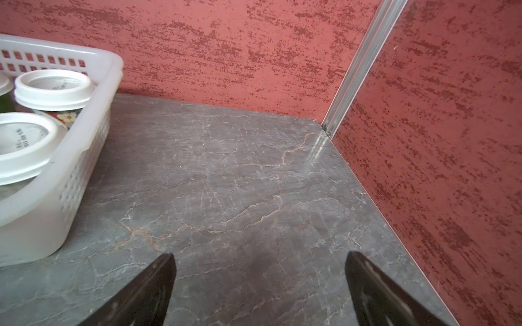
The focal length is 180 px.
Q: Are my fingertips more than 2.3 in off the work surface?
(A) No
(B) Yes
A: B
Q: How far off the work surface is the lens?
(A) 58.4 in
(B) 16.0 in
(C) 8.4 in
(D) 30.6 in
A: C
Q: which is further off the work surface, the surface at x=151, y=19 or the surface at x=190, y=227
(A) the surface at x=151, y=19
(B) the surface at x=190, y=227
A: A
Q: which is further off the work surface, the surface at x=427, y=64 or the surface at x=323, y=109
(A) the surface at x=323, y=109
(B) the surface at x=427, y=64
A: B
